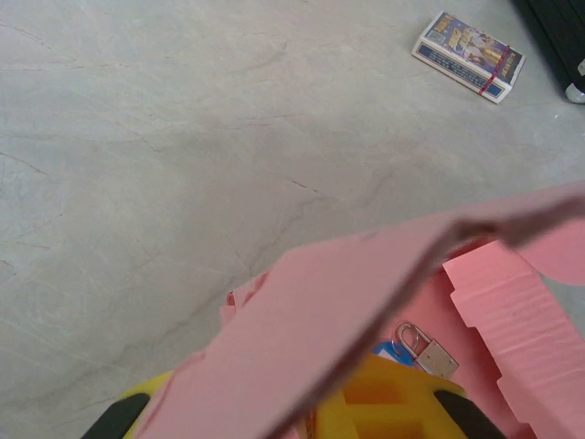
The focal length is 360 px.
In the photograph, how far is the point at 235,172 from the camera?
226mm

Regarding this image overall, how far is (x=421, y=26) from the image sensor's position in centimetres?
34.8

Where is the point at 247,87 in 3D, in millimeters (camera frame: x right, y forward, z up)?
(-30, 264, 98)

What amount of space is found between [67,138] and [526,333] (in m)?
0.271

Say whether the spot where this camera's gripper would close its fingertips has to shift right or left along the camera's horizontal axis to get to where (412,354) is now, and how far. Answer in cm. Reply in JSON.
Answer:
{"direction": "right", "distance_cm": 6.7}

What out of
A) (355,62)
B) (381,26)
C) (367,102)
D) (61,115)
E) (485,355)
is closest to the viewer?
(485,355)

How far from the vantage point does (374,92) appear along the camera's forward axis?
28.8 centimetres

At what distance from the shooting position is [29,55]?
24.0 centimetres

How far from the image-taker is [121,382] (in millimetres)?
161

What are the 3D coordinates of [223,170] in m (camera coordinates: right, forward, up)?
(-0.040, 0.226, 0.031)

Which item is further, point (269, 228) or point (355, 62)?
point (355, 62)

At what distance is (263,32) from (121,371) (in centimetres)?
26.9

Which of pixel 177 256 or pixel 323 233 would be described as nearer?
pixel 177 256

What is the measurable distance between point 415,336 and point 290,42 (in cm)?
24.5

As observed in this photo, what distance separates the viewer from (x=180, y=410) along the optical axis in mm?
61

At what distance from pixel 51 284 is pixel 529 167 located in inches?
13.13

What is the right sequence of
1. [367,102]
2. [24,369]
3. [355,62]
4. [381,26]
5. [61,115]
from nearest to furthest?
[24,369], [61,115], [367,102], [355,62], [381,26]

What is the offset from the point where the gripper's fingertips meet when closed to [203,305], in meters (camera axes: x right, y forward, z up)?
(-0.044, 0.092, -0.008)

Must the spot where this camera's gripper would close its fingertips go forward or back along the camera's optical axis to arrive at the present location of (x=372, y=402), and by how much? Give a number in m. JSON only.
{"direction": "back", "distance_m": 0.021}

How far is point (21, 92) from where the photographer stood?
0.225 meters

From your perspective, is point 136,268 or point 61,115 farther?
point 61,115

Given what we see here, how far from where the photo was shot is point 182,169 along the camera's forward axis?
22.0 centimetres

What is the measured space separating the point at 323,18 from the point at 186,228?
24.0cm

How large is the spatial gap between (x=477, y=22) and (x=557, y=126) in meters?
0.143

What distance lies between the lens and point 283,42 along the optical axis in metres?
0.296

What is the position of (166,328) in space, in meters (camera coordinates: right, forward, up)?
(-0.059, 0.176, -0.053)

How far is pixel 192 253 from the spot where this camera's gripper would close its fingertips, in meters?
0.118
